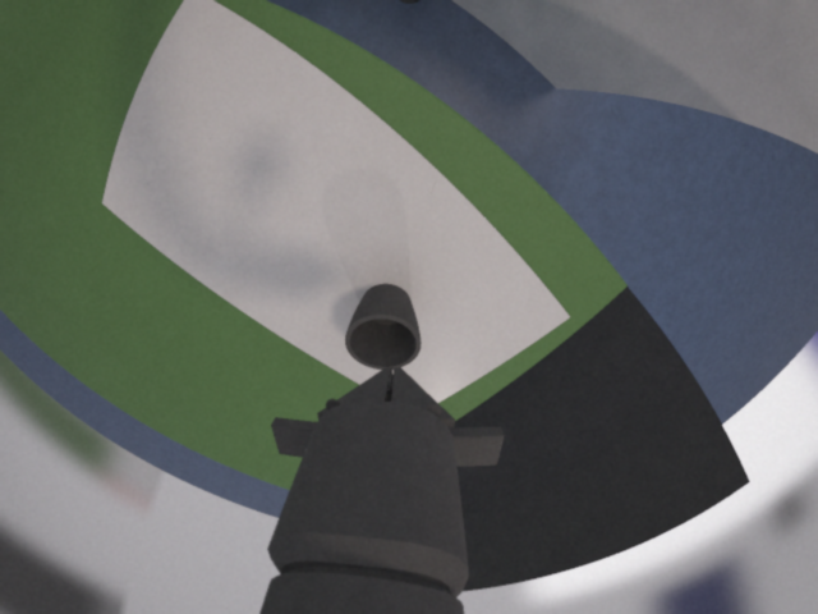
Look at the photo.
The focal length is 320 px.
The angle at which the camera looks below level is 53°.
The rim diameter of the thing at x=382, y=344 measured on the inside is 6.1 centimetres.
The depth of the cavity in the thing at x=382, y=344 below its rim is 5.5 centimetres.
